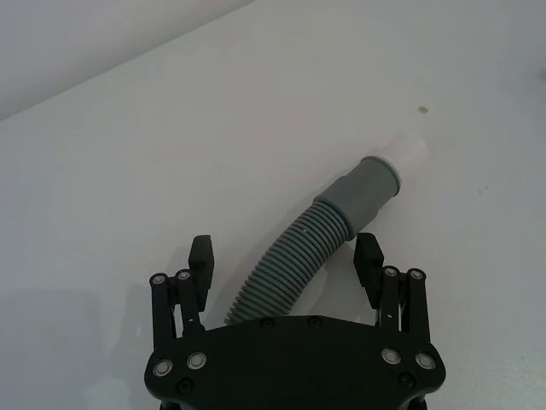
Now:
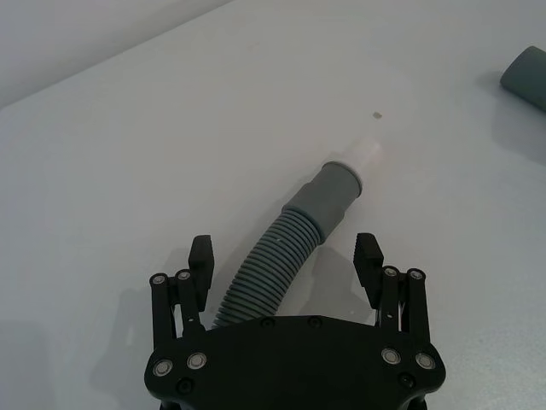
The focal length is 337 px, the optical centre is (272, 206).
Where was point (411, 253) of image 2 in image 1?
[450, 256]
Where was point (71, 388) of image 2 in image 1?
[104, 360]
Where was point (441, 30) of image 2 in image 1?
[503, 16]
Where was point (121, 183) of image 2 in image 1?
[160, 169]
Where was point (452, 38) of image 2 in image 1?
[515, 26]
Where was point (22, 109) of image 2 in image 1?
[75, 97]
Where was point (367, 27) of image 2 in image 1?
[418, 15]
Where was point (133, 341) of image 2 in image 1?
hidden
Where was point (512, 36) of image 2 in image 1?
out of view
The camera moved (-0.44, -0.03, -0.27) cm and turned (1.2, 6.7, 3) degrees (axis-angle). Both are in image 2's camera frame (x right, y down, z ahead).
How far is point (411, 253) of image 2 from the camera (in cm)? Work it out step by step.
Match in image 1: (450, 256)
Lens distortion: small
Without the rotation = (450, 256) rotated by (-1.2, -6.7, -3) degrees = (405, 252)
Parallax in x = 405 − 411 = -6 px, too small to triangulate
Depth by eye ≈ 19.8 cm
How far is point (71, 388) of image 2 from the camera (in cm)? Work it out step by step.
Match in image 1: (104, 360)
Lens distortion: small
Without the rotation = (104, 360) rotated by (-1.2, -6.7, -3) degrees = (59, 390)
Parallax in x = 59 − 71 = -12 px
Pixels from centre = 59 − 272 = -213 px
Depth = (focal length × move right − pixels from centre × move ahead) / parallax = (337 × (-0.44) − (-213) × (-0.27)) / (-12) = (-148.28 − 57.51) / (-12) = -205.79 / (-12) = 17.1 cm
